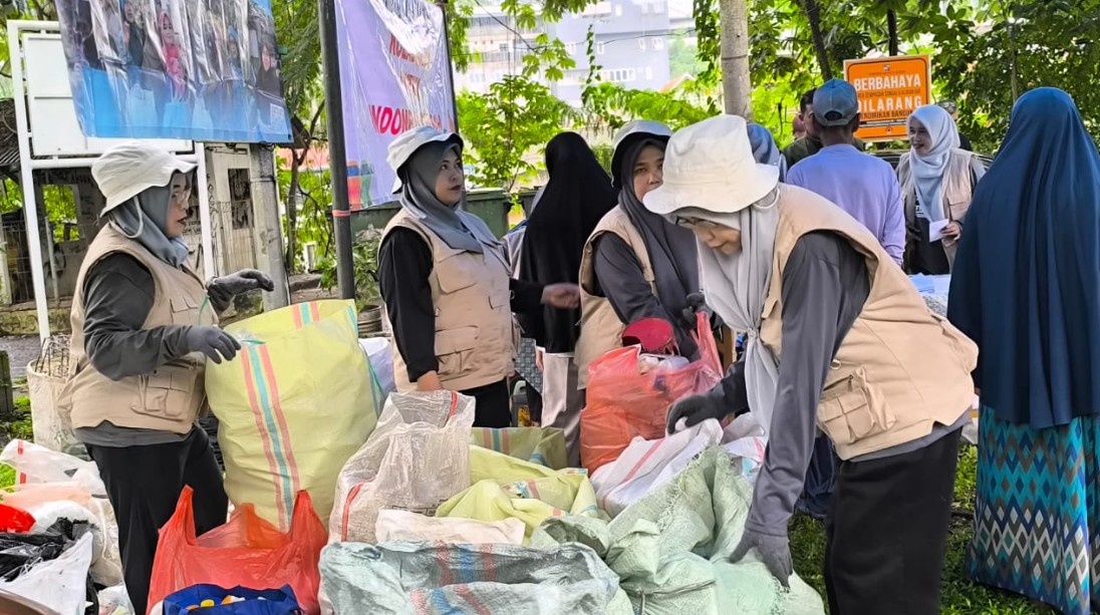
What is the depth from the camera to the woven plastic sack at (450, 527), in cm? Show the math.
Edge pixels: (375, 526), (525, 529)
True size across the view: about 31.9 cm
Apparent size = sqrt((525 - 375)^2 + (529 - 526)^2) = 150 px
Focal length: about 1000 px
Depth = focal length * true size / apparent size = 1000 * 31.9 / 150 = 212.7 cm
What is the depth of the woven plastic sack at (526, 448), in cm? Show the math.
Edge pixels: (471, 443), (565, 448)
True size across the view: about 28.5 cm
Apparent size = sqrt((565 - 471)^2 + (448 - 443)^2) = 94 px
Depth = focal length * true size / apparent size = 1000 * 28.5 / 94 = 303.2 cm
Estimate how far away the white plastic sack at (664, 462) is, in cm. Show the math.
Edge pixels: (597, 503), (718, 422)
True size across the view: about 37.9 cm
Apparent size = sqrt((718 - 597)^2 + (503 - 422)^2) = 146 px
Depth = focal length * true size / apparent size = 1000 * 37.9 / 146 = 259.6 cm
